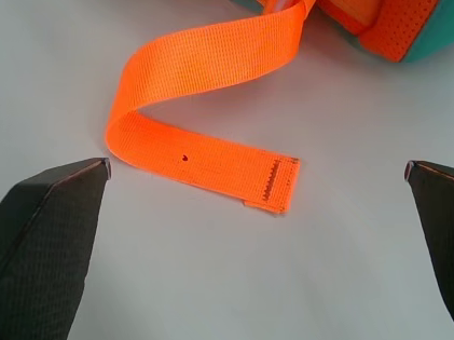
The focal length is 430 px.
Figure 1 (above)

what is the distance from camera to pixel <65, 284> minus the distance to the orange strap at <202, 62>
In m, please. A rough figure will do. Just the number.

-0.08

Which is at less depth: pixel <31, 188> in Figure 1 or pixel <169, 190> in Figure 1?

pixel <31, 188> in Figure 1

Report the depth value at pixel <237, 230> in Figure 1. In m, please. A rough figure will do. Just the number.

0.18

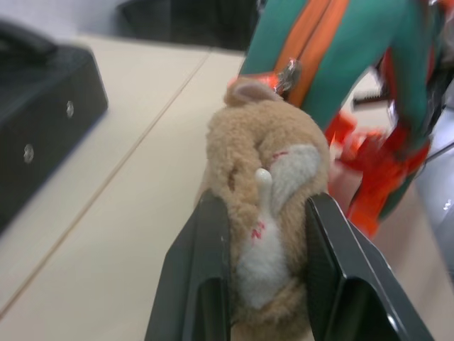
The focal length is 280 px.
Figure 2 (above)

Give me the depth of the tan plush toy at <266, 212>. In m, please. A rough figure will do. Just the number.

0.08

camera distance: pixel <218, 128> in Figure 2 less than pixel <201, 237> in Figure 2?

no

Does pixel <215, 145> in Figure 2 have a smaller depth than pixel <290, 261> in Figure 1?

yes

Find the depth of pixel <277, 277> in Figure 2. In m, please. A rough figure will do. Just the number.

0.07

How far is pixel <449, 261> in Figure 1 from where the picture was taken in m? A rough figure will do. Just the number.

0.08

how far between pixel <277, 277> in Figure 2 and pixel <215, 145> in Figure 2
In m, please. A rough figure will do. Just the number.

0.04

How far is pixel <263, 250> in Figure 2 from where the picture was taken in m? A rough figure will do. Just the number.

0.07

